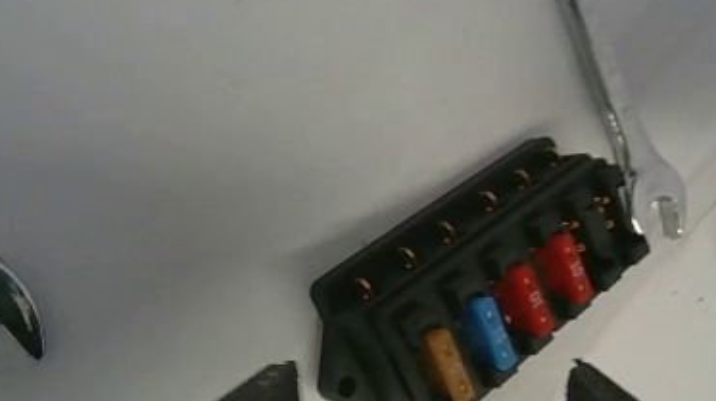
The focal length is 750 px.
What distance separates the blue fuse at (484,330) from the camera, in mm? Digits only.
183
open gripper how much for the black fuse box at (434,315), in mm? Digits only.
49
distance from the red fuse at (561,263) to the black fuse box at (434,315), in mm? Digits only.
42
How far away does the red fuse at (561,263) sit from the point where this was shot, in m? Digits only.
0.200
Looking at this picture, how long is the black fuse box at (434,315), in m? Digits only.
0.103
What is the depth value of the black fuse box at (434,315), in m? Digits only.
0.179
